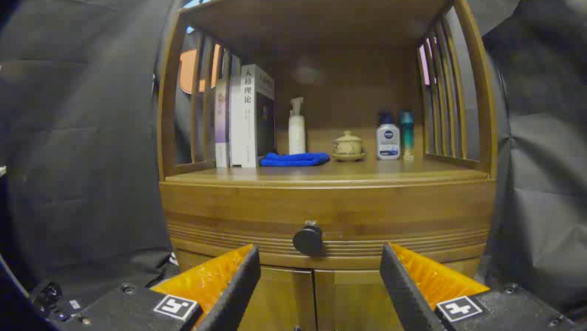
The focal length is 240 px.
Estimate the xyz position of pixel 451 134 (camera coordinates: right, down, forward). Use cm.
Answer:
(30.1, -6.7, 38.4)

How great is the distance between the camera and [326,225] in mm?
305

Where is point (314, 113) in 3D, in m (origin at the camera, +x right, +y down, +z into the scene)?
(0.056, -0.163, 0.640)

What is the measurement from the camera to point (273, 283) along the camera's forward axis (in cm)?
32.2

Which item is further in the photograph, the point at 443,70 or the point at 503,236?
the point at 503,236

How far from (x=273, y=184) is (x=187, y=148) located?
3.464 ft

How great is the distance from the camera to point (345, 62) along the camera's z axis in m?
0.60

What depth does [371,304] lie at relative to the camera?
28.9 centimetres

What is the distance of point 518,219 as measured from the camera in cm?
55.0

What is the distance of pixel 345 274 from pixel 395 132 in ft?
1.37

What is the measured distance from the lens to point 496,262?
62.1cm

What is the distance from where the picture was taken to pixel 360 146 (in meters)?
0.56

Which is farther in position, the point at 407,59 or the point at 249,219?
the point at 407,59

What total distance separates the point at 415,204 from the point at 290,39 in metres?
0.53

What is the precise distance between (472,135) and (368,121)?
0.46 m

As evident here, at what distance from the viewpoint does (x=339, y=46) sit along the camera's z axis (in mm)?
567

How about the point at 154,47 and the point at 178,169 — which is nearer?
the point at 178,169

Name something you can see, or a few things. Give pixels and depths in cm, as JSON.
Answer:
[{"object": "blue cloth", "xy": [293, 158], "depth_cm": 52.3}, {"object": "white pump bottle", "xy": [296, 126], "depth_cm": 61.3}, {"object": "countertop stand books", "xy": [245, 117], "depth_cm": 52.8}, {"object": "round dark knob", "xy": [309, 239], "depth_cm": 27.4}, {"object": "small lidded pot", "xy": [348, 146], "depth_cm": 55.4}]
